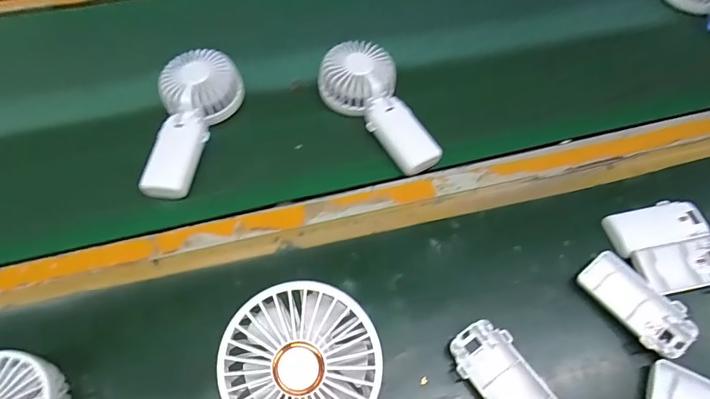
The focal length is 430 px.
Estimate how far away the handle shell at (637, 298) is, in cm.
38.1
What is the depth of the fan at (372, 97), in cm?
48.2
